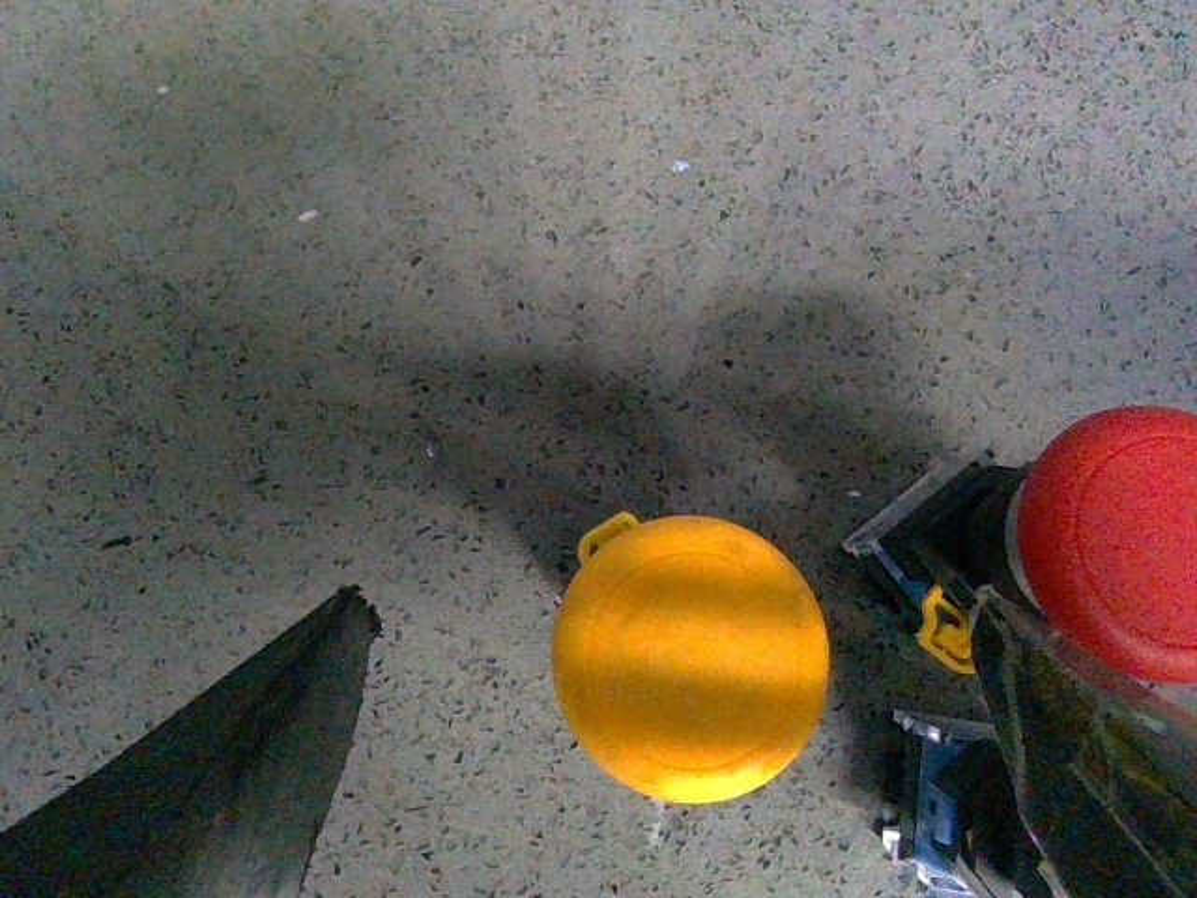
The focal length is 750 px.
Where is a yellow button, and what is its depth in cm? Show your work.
Location: (692, 655)
Edges: (688, 802), (695, 517)
Apparent size = sqrt((695 - 688)^2 + (802 - 517)^2) = 285 px
Actual size: about 3.8 cm
Distance = focal length * actual size / apparent size = 750 * 3.8 / 285 = 10.0 cm
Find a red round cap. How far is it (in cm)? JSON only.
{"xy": [1108, 506], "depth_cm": 10.1}
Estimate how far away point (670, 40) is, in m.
0.206
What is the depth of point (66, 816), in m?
0.061
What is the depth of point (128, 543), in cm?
17.9
